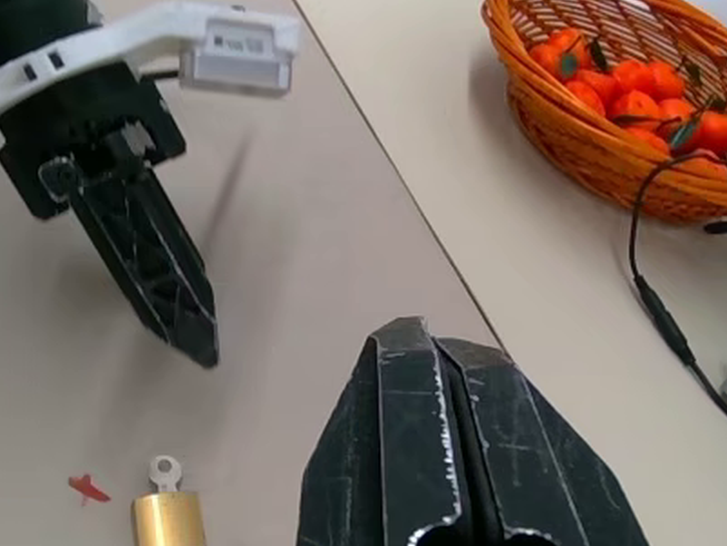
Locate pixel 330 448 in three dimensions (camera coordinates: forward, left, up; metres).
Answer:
(0.070, 0.003, -0.017)

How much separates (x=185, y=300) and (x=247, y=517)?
0.092 metres

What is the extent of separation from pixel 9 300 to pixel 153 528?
0.117 metres

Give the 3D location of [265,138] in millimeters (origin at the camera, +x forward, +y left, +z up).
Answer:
(426, 57, 78)

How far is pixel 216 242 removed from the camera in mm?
360

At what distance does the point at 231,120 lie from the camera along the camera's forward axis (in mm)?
425

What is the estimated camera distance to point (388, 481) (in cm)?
6.2

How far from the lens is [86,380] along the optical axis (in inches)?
11.35

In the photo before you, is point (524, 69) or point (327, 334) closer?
point (327, 334)

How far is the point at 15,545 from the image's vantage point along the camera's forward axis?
240 millimetres

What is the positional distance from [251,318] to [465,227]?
158 millimetres

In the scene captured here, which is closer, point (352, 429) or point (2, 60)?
point (352, 429)

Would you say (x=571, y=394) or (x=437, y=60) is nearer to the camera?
(x=571, y=394)

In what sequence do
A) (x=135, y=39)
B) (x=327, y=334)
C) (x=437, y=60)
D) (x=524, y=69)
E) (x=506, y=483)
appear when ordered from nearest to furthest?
(x=506, y=483) < (x=135, y=39) < (x=327, y=334) < (x=524, y=69) < (x=437, y=60)

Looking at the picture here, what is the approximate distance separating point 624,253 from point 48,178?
36.5 centimetres

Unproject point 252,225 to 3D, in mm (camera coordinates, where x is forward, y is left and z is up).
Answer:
(377, 57, 24)

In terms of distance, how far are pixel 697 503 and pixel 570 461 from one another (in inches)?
13.67

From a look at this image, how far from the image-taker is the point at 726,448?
39.5 cm

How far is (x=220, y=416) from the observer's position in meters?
0.299

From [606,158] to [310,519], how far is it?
1.417ft

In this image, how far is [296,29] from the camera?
0.771 ft

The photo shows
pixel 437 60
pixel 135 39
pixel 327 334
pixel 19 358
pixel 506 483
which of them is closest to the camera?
pixel 506 483

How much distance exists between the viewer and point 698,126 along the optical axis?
0.541m
